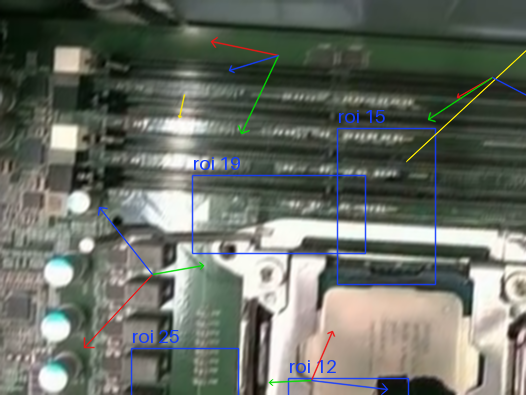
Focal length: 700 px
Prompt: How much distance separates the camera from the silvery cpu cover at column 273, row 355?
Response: 19 centimetres

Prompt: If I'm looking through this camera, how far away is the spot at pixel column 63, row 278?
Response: 20 centimetres

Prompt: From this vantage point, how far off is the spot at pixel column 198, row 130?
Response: 20 centimetres

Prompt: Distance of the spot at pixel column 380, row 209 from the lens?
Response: 19 centimetres

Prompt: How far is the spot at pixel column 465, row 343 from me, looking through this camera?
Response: 19 centimetres

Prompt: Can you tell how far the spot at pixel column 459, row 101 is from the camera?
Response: 19 centimetres

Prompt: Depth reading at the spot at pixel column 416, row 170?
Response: 19 centimetres

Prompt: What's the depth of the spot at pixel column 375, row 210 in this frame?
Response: 19 centimetres

